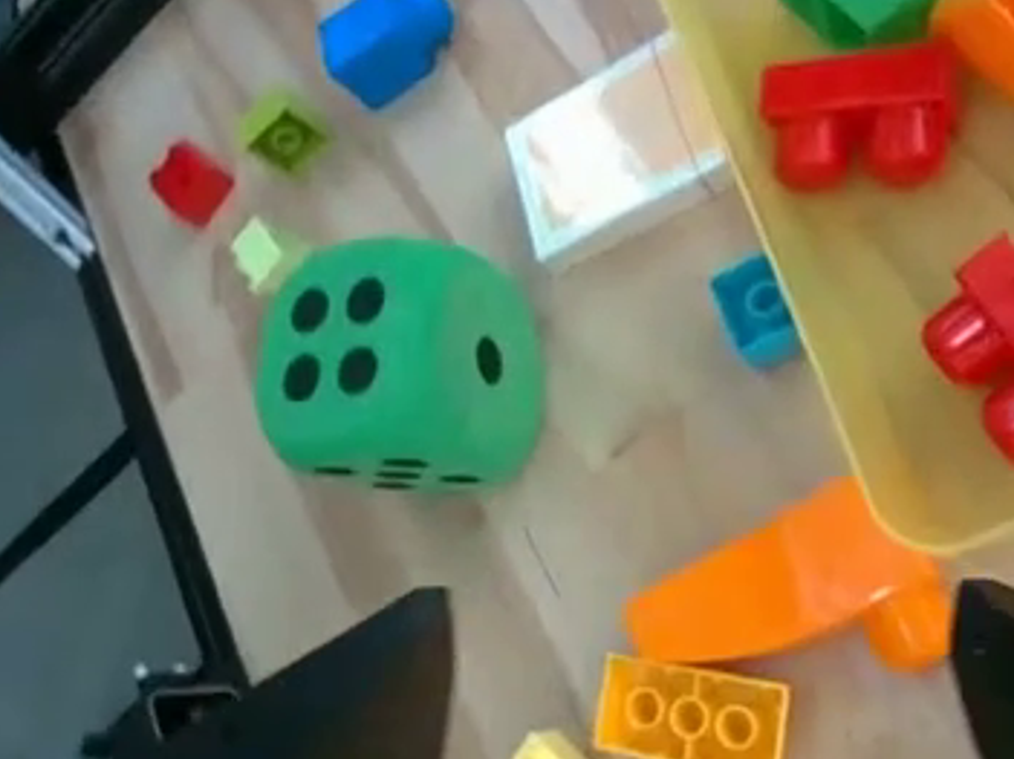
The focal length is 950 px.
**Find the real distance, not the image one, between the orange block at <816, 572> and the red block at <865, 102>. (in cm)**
Around 15.4 centimeters.

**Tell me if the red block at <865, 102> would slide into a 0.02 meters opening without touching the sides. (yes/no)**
no

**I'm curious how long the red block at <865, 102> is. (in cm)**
It's 5.8 centimeters long.

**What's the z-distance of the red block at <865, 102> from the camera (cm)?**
I'd estimate 30.6 centimeters.

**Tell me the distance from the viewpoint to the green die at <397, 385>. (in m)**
Around 0.310 meters.

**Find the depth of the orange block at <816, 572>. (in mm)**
Roughly 285 millimeters.

